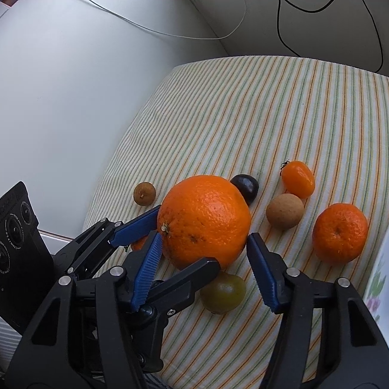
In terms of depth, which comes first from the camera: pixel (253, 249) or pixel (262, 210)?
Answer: Pixel (253, 249).
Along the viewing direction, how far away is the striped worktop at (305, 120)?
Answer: 5 inches.
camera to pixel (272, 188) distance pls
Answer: I'd estimate 5 inches.
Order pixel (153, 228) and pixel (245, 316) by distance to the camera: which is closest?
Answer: That's pixel (245, 316).
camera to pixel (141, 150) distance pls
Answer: Maybe 9 inches.
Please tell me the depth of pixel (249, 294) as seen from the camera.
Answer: It's about 4 inches away.
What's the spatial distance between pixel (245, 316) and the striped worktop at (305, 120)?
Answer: They're about 6 inches apart.
